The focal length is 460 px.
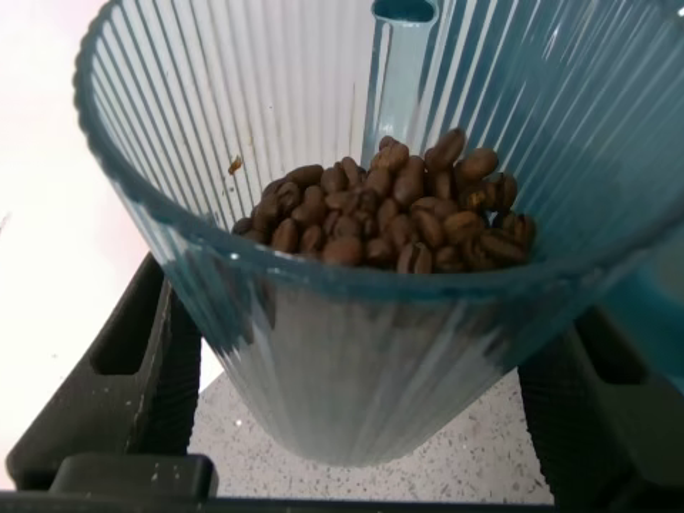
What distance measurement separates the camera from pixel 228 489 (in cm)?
39.0

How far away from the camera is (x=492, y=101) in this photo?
12.0 cm

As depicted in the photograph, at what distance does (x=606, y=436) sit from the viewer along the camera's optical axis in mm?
76

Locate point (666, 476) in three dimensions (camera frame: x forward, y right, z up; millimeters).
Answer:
(69, 46, -32)

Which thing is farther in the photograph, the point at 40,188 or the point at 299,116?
the point at 40,188

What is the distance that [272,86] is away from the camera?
124mm

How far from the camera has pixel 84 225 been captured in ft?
0.875

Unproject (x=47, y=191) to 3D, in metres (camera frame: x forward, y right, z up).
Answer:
(0.243, -0.163, 0.036)

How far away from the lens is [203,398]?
45.4 cm

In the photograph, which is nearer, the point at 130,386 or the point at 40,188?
the point at 130,386

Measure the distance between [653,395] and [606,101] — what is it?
0.056 meters

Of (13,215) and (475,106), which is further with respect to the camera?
(13,215)

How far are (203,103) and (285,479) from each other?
319mm

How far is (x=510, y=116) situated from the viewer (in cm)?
11.7

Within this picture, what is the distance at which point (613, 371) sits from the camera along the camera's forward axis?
87 millimetres

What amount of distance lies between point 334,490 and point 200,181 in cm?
27.3

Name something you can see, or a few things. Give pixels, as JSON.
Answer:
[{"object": "cup", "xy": [392, 342]}, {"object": "beans", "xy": [399, 207]}]
